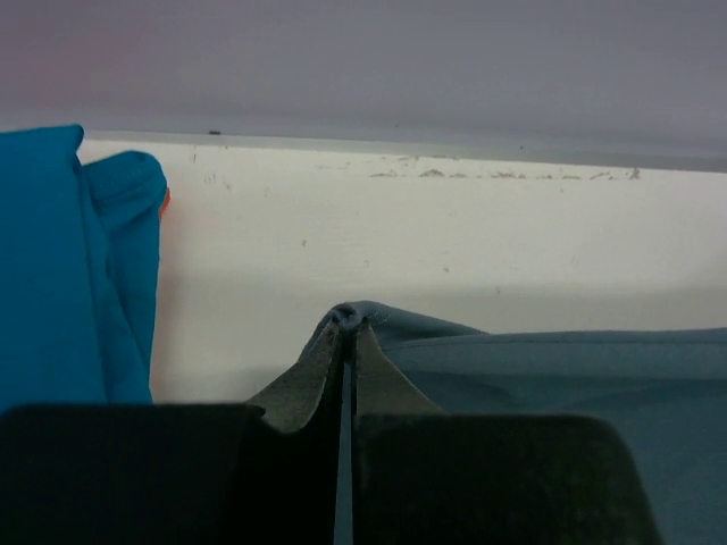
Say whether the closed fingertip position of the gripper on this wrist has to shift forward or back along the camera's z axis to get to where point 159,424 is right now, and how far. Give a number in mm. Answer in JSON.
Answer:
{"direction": "back", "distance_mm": 115}

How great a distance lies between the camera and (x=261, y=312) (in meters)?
0.269

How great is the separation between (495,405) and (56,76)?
0.291 meters

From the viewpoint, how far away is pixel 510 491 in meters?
0.031

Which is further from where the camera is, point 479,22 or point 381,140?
point 381,140

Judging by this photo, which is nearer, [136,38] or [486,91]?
[136,38]

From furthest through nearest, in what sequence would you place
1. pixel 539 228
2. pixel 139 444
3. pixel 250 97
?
pixel 539 228
pixel 250 97
pixel 139 444

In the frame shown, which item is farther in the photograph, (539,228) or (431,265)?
(539,228)

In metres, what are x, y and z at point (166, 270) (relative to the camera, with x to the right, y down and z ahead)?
(-0.120, -0.003, 0.259)

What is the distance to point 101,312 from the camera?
0.618 ft

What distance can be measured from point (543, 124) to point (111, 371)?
0.367 metres

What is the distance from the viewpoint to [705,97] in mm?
385

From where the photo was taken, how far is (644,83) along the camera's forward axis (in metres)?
0.351

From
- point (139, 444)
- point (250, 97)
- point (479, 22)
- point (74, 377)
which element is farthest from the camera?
point (250, 97)

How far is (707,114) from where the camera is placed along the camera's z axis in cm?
41.4

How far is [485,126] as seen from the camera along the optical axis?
1.211ft

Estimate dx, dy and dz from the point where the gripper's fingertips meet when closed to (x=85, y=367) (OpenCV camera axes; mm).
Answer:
(-104, 12, 24)

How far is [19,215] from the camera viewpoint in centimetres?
17.4

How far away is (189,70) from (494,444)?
0.948ft

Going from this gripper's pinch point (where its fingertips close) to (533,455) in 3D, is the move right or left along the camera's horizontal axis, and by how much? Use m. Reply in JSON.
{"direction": "right", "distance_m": 0.020}

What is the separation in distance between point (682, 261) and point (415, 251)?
10.92 inches

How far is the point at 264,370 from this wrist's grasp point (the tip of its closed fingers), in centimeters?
12.6

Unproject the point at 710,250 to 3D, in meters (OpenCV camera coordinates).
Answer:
(0.336, -0.025, 0.432)

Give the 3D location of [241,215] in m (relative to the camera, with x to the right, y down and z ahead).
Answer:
(-0.084, -0.039, 0.286)

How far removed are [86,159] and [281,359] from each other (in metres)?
0.168

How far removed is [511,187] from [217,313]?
0.257 m

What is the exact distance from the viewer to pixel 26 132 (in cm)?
18.6
